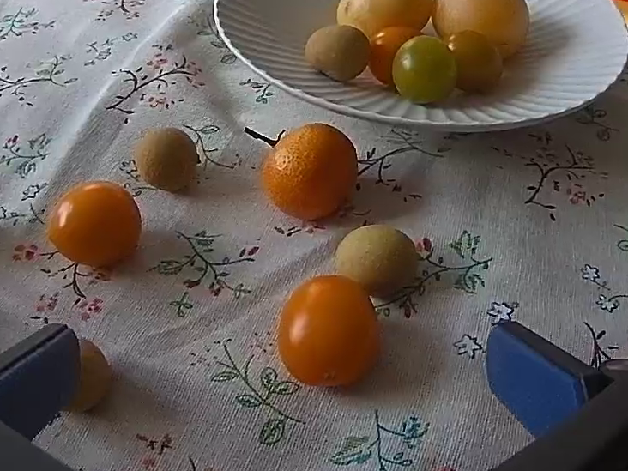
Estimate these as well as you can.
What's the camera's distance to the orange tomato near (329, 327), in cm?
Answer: Roughly 18.7 cm from the viewpoint.
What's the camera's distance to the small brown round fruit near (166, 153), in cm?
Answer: Roughly 25.7 cm from the viewpoint.
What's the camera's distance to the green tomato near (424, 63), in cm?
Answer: Roughly 26.0 cm from the viewpoint.
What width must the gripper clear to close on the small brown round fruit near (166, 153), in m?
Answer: About 0.026 m across.
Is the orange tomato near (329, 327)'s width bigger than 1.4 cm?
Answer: Yep
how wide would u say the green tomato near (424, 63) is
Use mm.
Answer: It's about 27 mm across.
